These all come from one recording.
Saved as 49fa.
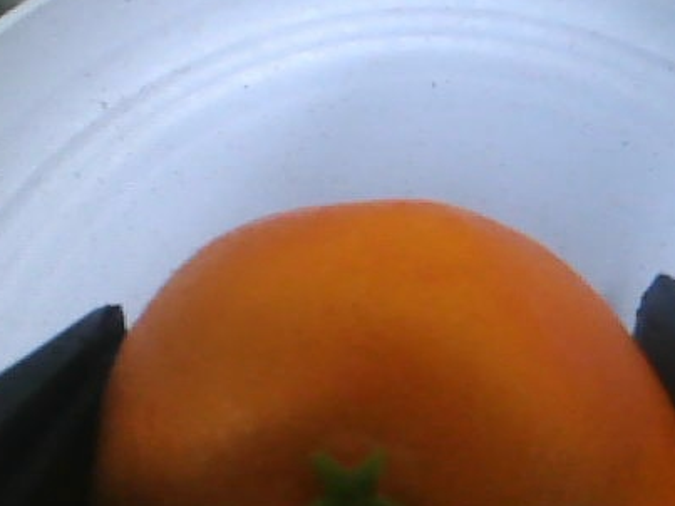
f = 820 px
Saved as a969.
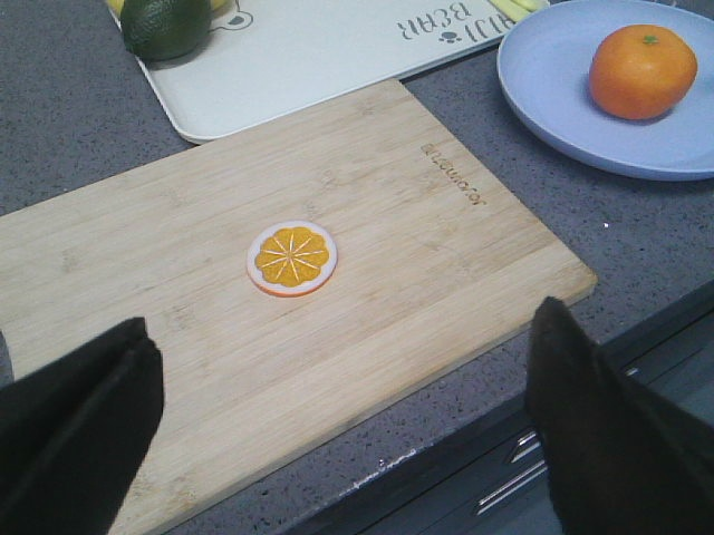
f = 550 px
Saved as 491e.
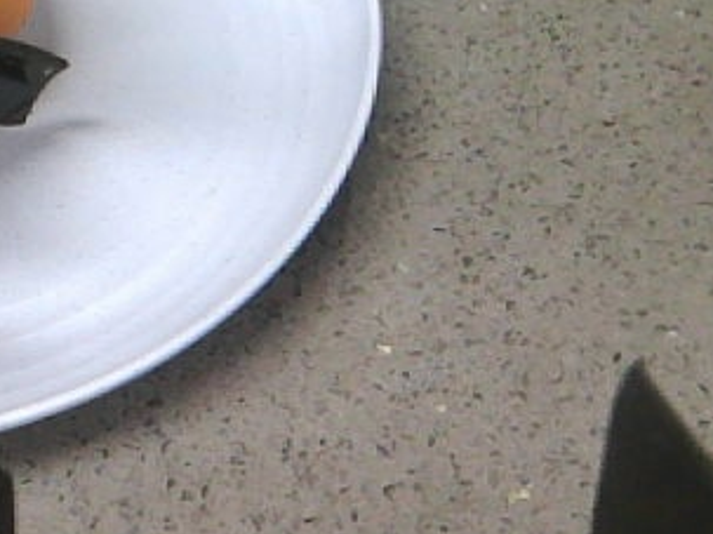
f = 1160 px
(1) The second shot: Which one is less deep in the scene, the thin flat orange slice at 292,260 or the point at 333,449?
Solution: point at 333,449
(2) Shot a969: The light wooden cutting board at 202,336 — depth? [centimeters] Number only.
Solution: 31.6
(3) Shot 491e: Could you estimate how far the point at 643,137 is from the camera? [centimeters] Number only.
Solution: 31.3
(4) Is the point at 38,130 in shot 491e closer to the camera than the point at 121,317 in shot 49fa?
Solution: no
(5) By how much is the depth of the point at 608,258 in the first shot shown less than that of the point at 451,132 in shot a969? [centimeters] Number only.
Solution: 28.4
